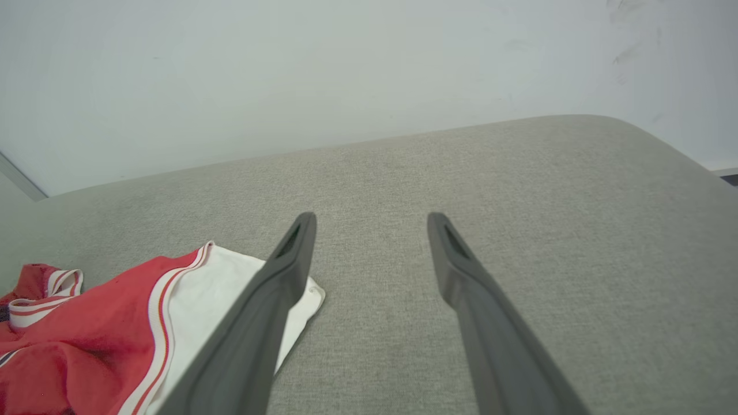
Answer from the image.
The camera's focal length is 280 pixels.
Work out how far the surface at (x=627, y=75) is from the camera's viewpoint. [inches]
Roughly 20.0 inches from the viewpoint.
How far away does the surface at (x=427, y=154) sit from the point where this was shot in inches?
Close to 14.2 inches.
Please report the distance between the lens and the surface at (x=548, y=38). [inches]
I'd estimate 18.8 inches.
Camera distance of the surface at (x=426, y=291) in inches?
Close to 8.2 inches.
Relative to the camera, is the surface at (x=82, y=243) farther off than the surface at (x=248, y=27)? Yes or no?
no
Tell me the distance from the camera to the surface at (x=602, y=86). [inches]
Looks like 20.5 inches.
